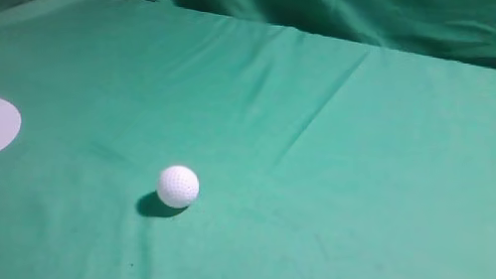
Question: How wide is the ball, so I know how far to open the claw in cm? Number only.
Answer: 3.7

